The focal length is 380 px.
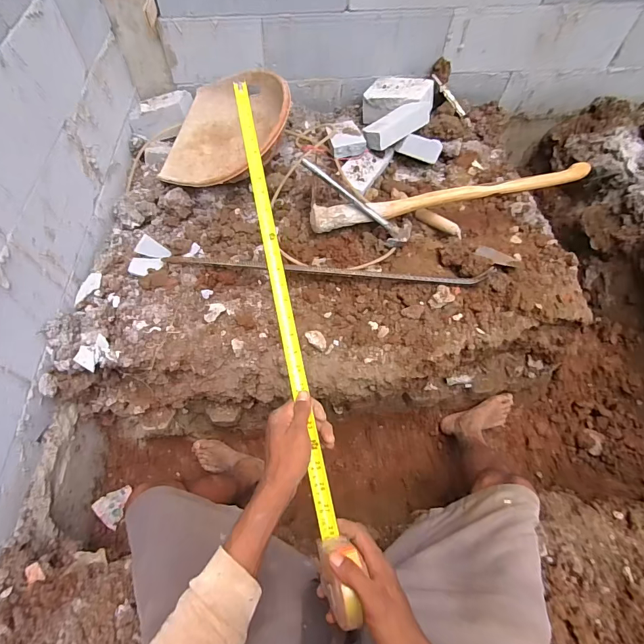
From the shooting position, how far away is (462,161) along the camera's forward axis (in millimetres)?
1229

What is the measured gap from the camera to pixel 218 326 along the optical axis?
0.898m

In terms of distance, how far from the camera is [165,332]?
0.875m

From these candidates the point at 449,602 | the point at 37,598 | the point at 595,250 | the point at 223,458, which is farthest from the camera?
the point at 595,250

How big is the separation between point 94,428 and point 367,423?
763mm

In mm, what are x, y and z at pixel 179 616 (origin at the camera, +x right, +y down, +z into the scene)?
(-143, 289, 384)

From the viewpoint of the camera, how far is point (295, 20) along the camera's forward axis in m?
1.135

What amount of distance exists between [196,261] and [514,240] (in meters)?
0.847

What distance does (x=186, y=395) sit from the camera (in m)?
0.931

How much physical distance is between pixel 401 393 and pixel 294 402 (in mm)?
626

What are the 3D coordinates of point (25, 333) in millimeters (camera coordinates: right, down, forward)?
(-613, 21, 749)

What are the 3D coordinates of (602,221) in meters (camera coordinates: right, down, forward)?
(0.930, -0.344, 1.323)

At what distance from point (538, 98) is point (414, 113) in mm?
640

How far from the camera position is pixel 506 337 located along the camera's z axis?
37.28 inches

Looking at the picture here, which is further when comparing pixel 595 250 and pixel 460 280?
pixel 595 250

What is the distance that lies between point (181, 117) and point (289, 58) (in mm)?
410

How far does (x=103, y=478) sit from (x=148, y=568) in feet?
1.898

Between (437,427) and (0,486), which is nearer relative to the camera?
(0,486)

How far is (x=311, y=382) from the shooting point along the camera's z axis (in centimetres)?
89.1

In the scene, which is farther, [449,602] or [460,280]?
[460,280]

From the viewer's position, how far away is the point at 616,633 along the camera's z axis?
0.618 metres

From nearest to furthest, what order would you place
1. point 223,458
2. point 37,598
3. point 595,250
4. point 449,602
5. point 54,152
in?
point 449,602, point 37,598, point 54,152, point 223,458, point 595,250

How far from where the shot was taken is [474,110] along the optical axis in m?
1.342
